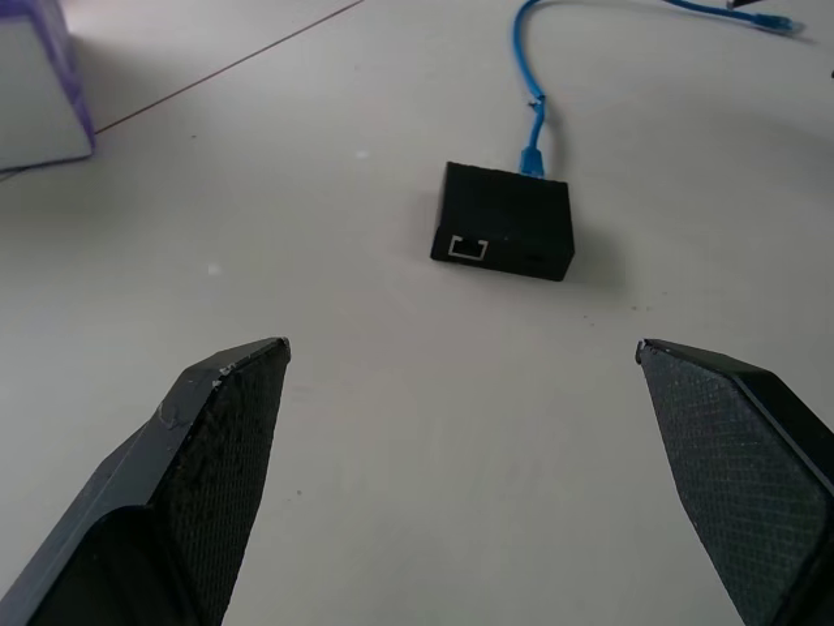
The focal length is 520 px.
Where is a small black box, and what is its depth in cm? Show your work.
Pixel: (502, 221)
Edges: (440, 210), (572, 233)
Size in pixels = sqrt((572 - 440)^2 + (233 - 210)^2) = 134 px
Real size ≈ 5.4 cm
Distance from the camera = focal length * real size / size in pixels = 520 * 5.4 / 134 = 21.0 cm
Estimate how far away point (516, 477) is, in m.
0.15
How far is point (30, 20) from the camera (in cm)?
17.8
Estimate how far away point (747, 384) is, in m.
0.07
